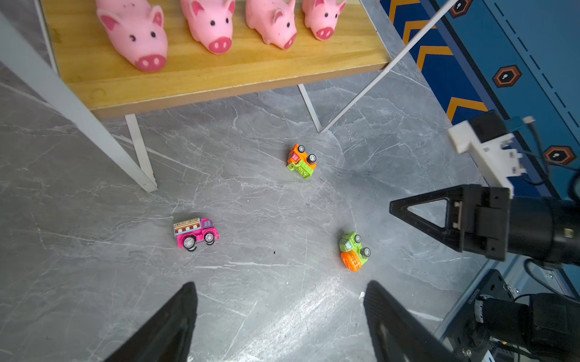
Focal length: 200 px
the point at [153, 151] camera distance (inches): 11
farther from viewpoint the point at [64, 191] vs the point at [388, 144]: point at [388, 144]
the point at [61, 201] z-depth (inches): 9
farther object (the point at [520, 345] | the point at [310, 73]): point at [520, 345]
